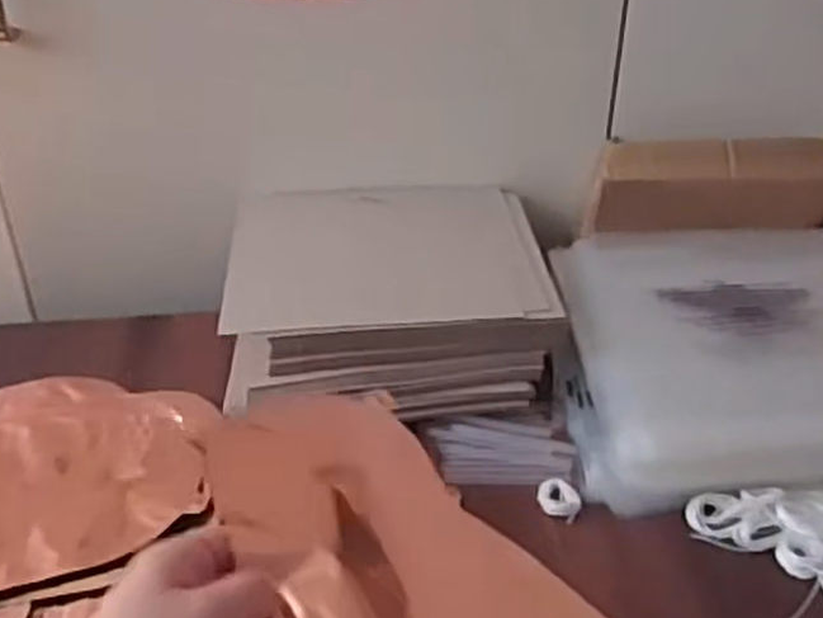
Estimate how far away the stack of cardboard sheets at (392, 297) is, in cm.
64.6
